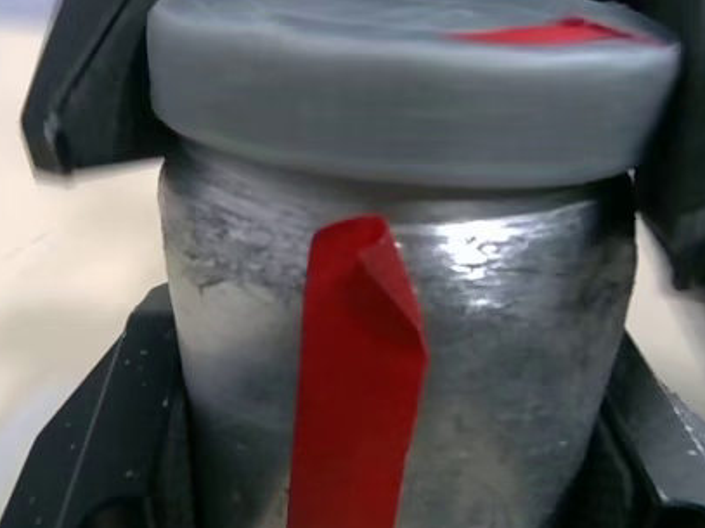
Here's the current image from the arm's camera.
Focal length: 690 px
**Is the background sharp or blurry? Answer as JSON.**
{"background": "blurry"}

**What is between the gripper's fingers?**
A silvery-grey lidded container

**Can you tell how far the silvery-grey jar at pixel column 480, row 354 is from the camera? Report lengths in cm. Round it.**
6 cm

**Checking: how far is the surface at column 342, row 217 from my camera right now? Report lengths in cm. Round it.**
6 cm

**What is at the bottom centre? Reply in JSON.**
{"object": "strip of red tape"}

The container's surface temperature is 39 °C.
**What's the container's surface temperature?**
39 °C

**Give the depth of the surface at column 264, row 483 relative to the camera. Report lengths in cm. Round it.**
6 cm

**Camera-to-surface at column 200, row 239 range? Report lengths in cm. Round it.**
6 cm

